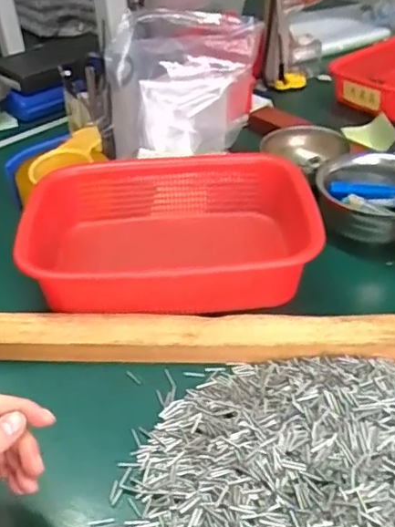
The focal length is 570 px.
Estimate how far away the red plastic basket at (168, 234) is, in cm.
60.1
